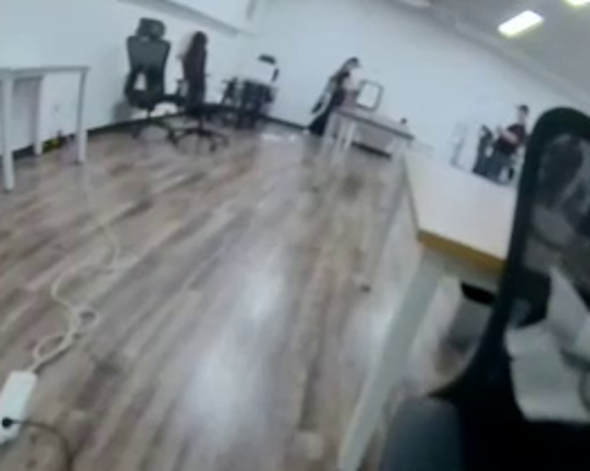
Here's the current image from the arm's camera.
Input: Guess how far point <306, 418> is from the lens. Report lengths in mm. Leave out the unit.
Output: 976
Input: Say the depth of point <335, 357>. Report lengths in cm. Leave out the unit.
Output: 125.0
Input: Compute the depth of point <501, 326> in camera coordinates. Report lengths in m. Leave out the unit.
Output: 0.406
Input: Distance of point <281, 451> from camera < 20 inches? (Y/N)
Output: N
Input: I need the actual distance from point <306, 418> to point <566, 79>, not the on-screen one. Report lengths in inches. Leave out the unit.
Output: 250.4
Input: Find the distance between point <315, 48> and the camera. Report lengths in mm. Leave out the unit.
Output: 5591
